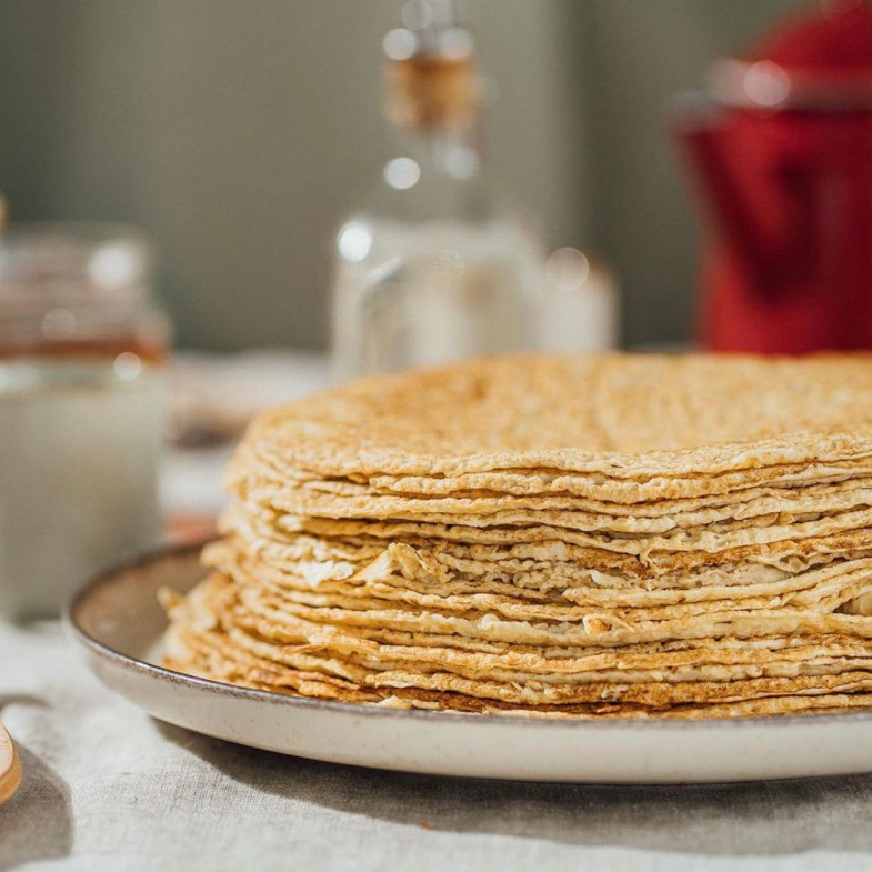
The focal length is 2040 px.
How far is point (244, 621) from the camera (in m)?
0.61
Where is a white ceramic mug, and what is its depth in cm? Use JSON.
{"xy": [39, 474], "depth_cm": 72.2}
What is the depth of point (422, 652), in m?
0.57
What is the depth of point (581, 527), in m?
0.56
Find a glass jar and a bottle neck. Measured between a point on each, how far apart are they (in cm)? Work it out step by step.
Glass jar: pixel (56, 301), depth ~ 87.3 cm
Bottle neck: pixel (439, 151), depth ~ 86.1 cm
Gap across the image ~ 17.5 cm
Depth gap = 87.3 - 86.1 = 1.2 cm
Distance = sqrt(gap across the image**2 + depth gap**2) = sqrt(17.5**2 + 1.2**2) = 17.5 cm
